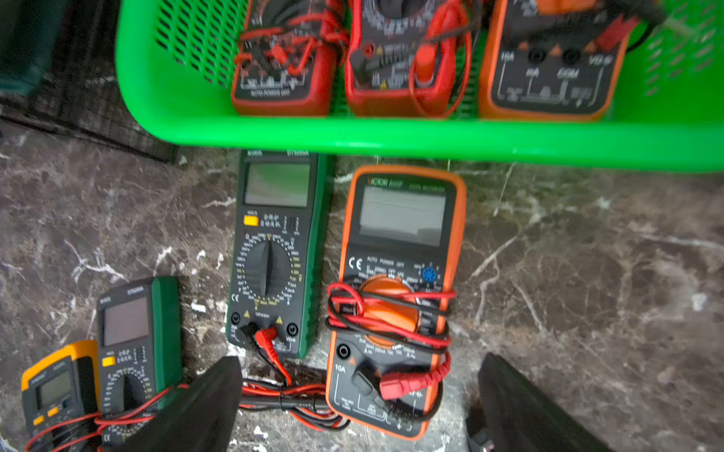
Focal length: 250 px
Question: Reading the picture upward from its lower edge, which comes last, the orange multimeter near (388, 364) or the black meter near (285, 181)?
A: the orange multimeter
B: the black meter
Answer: B

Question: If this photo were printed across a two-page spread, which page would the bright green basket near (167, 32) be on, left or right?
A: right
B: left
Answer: B

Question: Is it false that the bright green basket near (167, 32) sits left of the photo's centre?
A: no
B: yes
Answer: A

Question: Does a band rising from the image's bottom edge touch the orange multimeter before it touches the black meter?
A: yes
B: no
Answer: A

